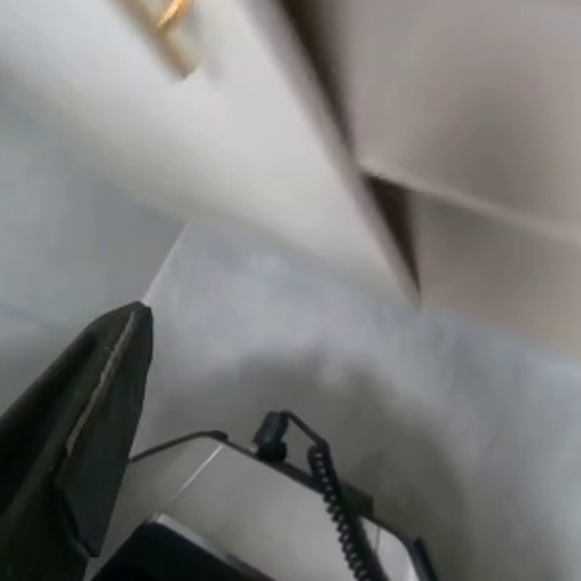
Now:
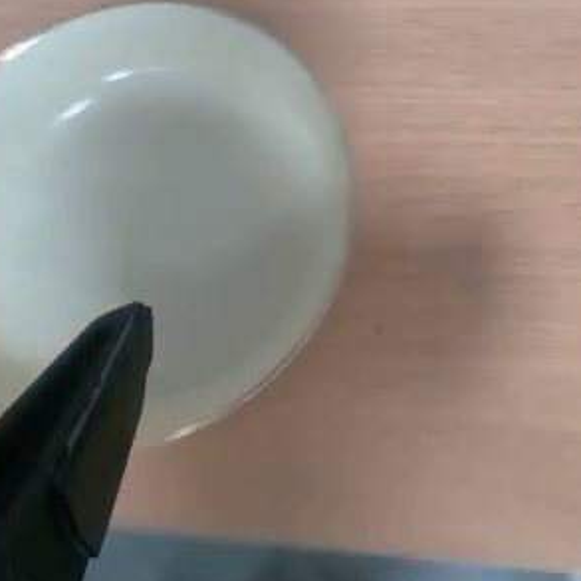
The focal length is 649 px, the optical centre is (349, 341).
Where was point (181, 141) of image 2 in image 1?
out of view
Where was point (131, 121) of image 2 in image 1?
out of view
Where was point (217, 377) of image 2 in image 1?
out of view
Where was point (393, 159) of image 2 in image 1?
out of view
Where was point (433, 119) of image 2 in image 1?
out of view
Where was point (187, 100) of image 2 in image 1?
out of view
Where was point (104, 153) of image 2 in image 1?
out of view
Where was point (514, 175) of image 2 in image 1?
out of view
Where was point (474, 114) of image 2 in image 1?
out of view
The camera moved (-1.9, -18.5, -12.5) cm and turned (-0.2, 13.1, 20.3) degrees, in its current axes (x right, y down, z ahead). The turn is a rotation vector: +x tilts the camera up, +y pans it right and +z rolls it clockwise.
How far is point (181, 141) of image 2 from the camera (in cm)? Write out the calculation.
In image 1: out of view, so can't triangulate
Depth ≈ 23.6 cm
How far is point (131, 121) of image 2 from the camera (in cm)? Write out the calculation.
In image 1: out of view, so can't triangulate
Depth ≈ 23.9 cm
